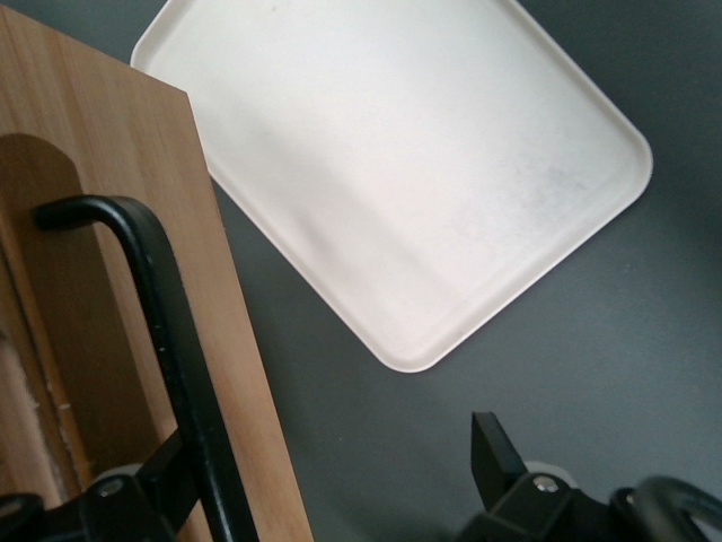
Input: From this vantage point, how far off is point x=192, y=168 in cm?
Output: 21.3 centimeters
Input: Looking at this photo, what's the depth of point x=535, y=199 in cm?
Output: 34.4 centimeters
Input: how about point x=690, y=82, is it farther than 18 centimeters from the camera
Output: yep
